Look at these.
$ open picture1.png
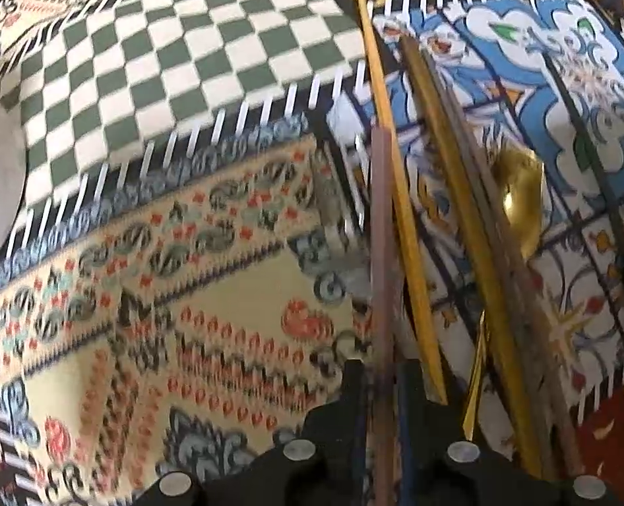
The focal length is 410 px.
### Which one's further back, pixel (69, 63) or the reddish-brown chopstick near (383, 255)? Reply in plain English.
Pixel (69, 63) is the more distant one.

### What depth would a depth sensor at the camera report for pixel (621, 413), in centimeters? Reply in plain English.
Approximately 13.1 cm.

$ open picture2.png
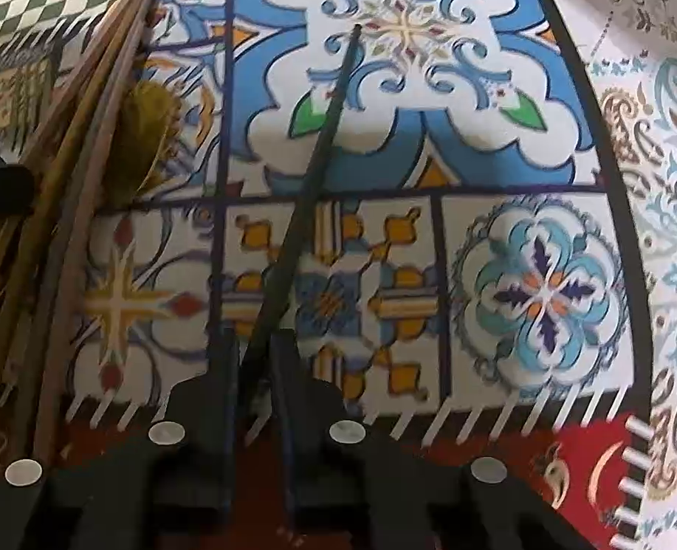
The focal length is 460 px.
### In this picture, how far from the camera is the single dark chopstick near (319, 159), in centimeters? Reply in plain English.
Its depth is about 14.4 cm.

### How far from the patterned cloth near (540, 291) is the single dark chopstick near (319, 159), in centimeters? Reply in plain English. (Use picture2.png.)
About 8.2 cm.

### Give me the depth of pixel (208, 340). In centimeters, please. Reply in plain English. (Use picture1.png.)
Pixel (208, 340) sits about 13.4 cm away.

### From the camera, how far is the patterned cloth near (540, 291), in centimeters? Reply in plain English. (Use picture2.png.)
13.3 cm from the camera.

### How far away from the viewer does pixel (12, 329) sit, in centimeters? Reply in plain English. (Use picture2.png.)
It's roughly 13.1 cm from the lens.

